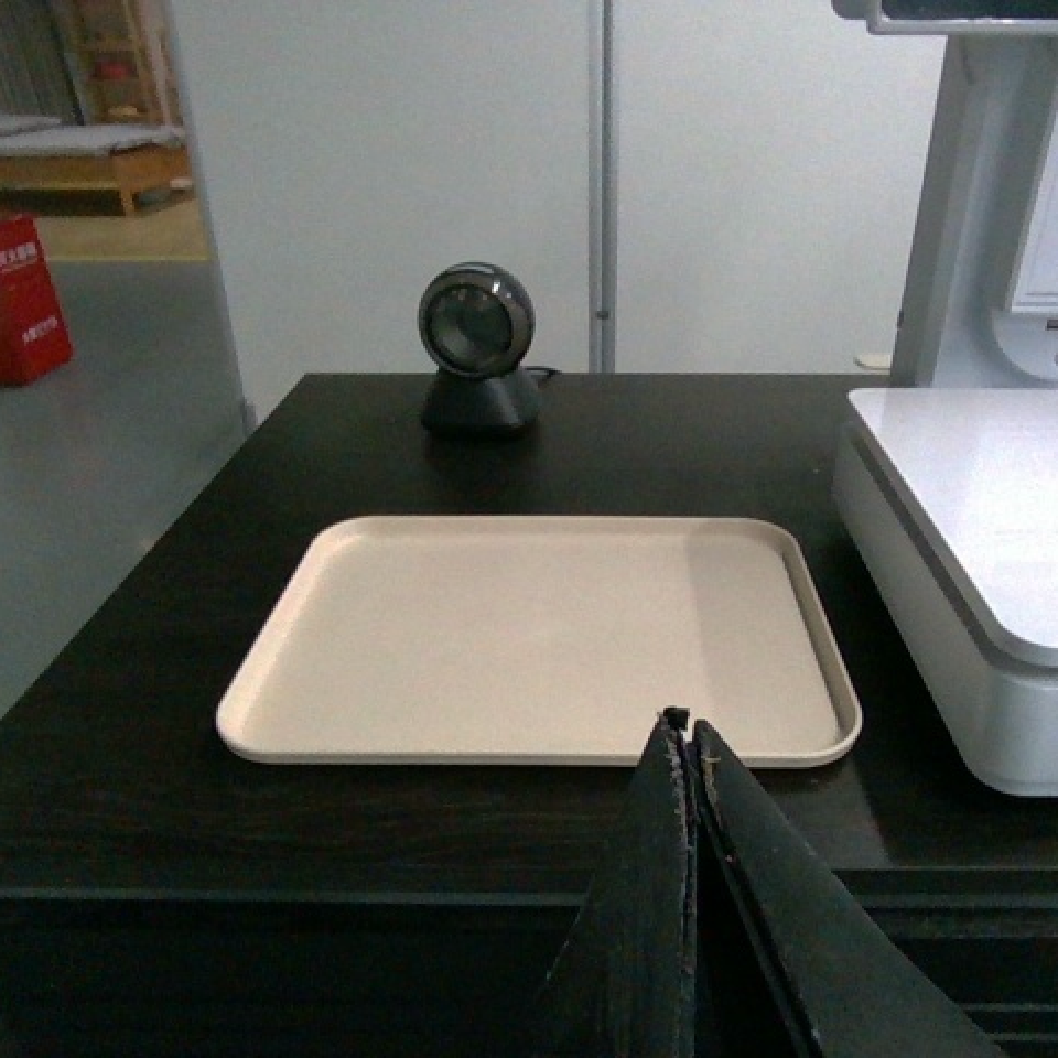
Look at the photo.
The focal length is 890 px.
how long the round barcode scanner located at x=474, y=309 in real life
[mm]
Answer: Probably 136 millimeters.
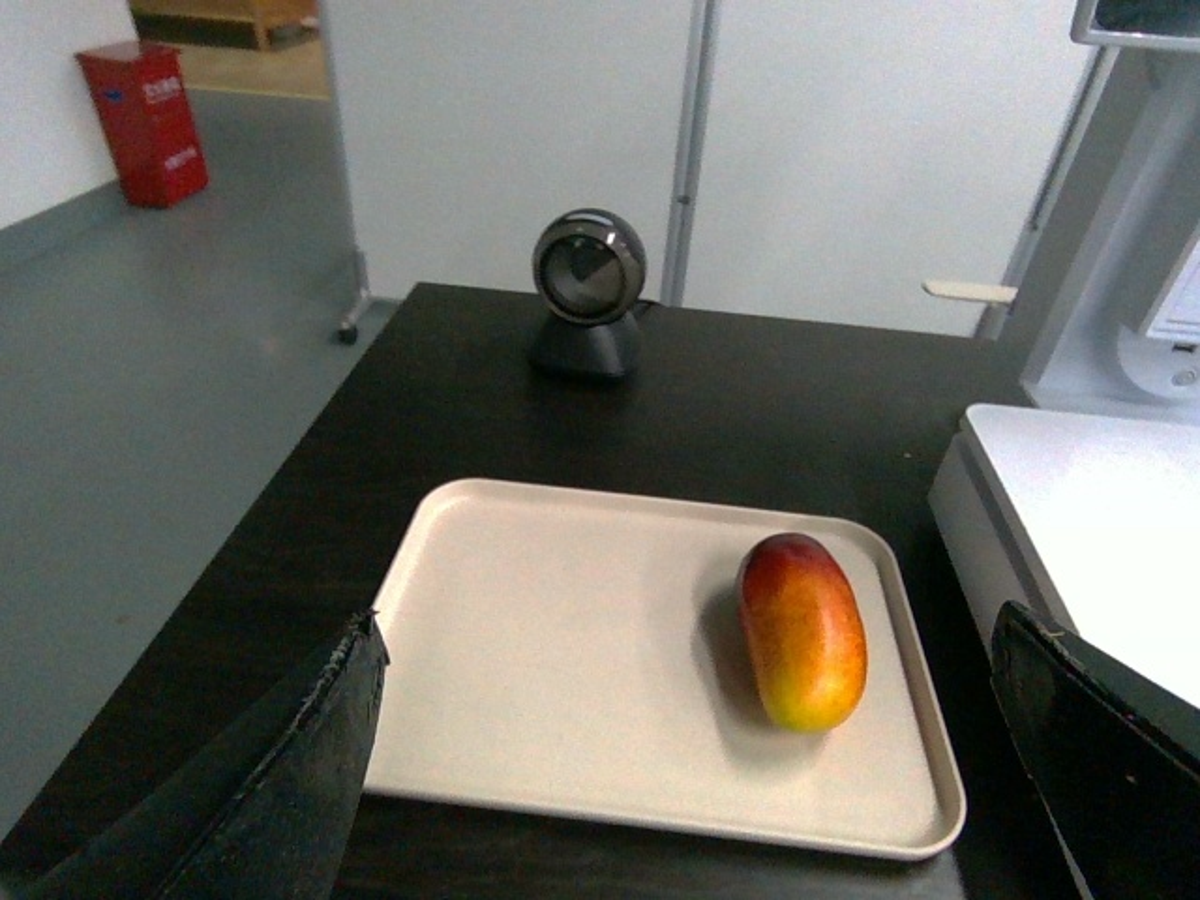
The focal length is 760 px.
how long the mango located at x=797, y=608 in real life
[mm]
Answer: Probably 106 millimeters.
